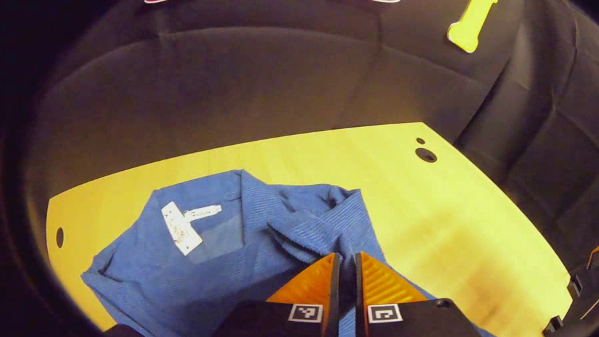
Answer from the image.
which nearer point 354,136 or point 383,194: point 383,194
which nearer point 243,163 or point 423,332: point 423,332
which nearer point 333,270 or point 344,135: point 333,270
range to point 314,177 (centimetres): 31.5
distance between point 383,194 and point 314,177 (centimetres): 11.1
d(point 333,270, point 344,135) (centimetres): 33.7
